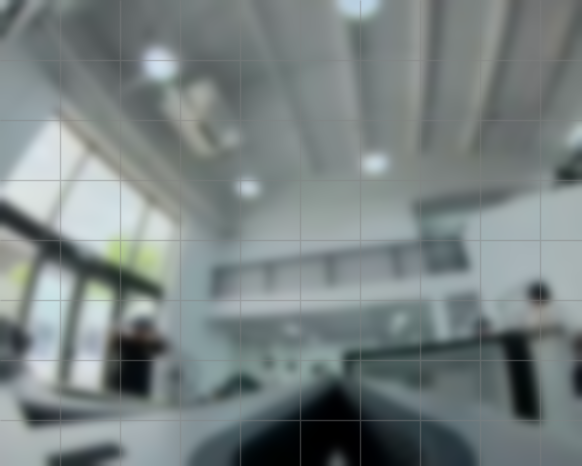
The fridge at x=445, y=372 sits 0.6 metres from the camera.
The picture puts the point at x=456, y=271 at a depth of 3.9 metres.
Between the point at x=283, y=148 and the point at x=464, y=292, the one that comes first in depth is the point at x=464, y=292.
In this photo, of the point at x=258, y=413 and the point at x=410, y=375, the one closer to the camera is the point at x=258, y=413.
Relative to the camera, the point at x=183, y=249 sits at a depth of 5.2 metres.
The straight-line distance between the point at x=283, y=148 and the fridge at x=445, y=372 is 5.4 metres.
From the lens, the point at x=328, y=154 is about 5.6 metres away.
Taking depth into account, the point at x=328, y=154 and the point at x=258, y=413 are 5.9 metres apart.
